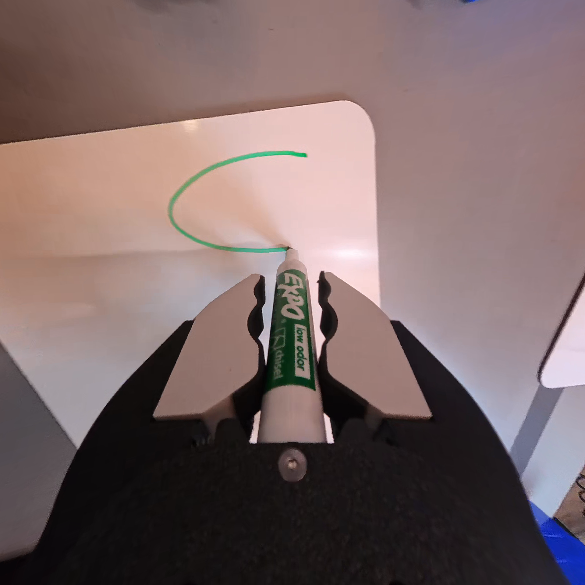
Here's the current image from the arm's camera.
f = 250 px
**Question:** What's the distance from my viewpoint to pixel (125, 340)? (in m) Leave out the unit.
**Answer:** 0.152

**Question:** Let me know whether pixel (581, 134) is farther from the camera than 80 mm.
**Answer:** yes

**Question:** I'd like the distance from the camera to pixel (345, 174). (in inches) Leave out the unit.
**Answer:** 6.0

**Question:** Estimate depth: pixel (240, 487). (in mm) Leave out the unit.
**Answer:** 46

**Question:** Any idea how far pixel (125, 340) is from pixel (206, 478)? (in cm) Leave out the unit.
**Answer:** 13.6

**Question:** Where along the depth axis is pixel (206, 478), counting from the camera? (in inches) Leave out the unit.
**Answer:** 1.9

